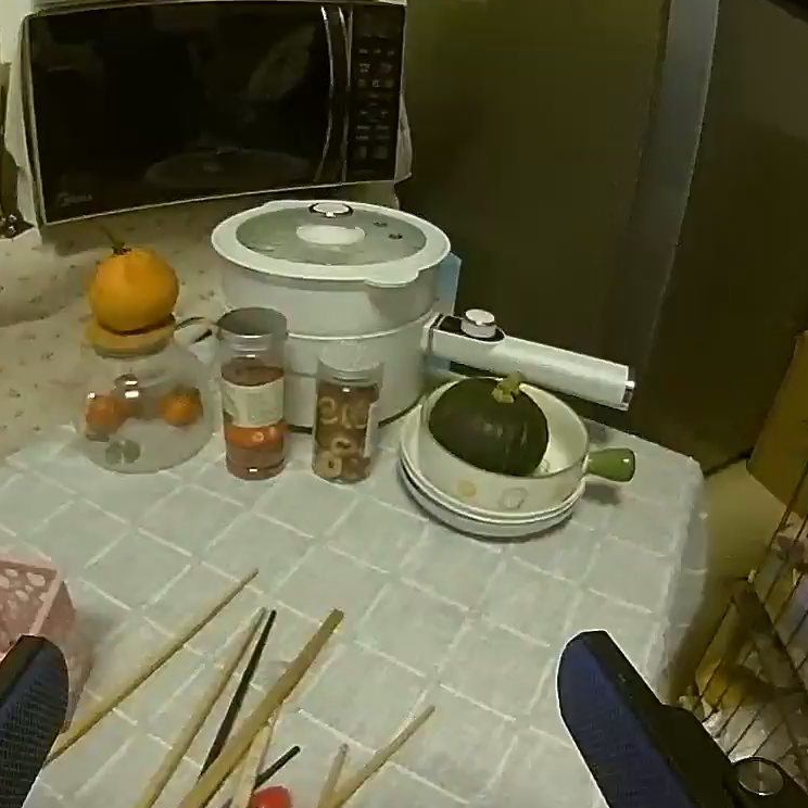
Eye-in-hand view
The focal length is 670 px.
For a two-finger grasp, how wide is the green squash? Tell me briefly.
roughly 0.098 meters
